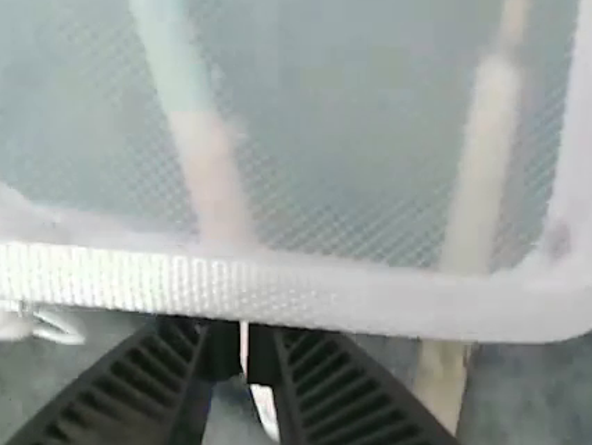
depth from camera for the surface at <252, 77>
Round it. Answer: 6 in
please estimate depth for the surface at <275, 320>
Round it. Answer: 4 in
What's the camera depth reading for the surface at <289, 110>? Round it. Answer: 6 in
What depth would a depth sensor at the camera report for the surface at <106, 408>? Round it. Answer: 4 in
